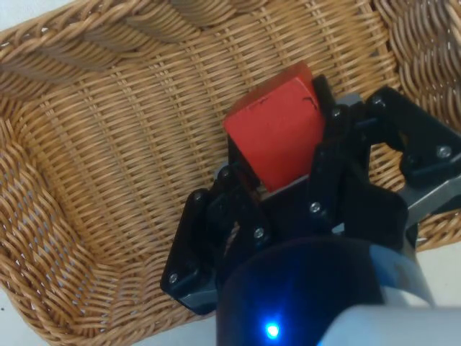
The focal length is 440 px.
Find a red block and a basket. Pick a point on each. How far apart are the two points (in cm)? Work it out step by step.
Red block: pixel (276, 124), depth ~ 18.9 cm
Basket: pixel (119, 89), depth ~ 28.2 cm
Difference across the image ~ 9.8 cm
Depth difference = 28.2 - 18.9 = 9.3 cm
Straight-line distance = sqrt(difference across the image**2 + depth difference**2) = sqrt(9.8**2 + 9.3**2) = 13.5 cm
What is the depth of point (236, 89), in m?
0.280
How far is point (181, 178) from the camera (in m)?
0.300
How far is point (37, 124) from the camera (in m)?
0.290
